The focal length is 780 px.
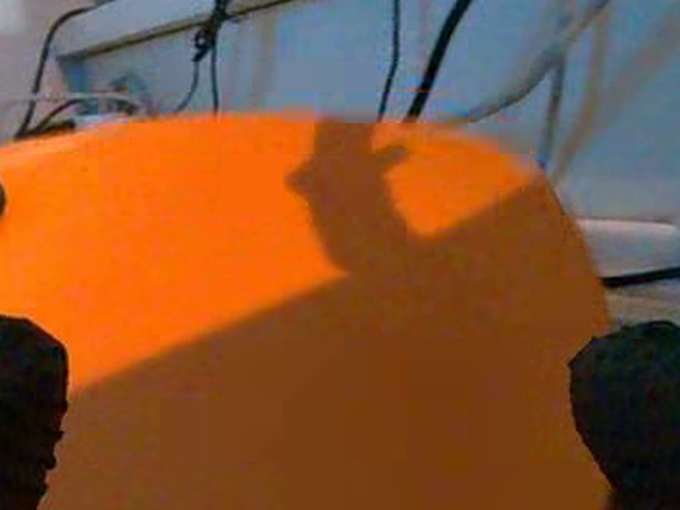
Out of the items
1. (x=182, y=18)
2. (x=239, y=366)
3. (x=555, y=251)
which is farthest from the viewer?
(x=182, y=18)

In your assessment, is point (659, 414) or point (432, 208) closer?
point (659, 414)

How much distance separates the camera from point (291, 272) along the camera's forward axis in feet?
0.816

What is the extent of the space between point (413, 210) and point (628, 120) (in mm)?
200

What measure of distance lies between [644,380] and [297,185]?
199 mm

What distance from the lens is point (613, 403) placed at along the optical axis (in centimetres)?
9.2

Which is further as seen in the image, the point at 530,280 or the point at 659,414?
the point at 530,280

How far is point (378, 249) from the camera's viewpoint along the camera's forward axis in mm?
254

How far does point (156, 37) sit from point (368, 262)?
571 mm

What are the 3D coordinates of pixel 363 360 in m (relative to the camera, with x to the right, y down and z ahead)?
(0.007, 0.031, 0.224)

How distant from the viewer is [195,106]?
712 millimetres

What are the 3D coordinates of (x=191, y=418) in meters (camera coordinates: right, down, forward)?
(-0.041, 0.045, 0.210)

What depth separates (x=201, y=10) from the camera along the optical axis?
65.2 cm

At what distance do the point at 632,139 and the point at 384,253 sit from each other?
0.722 ft

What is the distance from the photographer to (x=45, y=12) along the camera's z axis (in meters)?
0.856

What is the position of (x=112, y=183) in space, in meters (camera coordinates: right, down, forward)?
(-0.084, -0.026, 0.282)

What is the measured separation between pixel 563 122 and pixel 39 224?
0.962ft

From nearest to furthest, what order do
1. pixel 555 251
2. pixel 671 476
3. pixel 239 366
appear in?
pixel 671 476 < pixel 239 366 < pixel 555 251

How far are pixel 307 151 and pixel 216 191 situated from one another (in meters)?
0.037

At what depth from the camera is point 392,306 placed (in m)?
0.238

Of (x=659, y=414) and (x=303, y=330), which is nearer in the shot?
(x=659, y=414)

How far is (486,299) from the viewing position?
0.239 metres

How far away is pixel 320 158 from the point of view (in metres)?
0.285
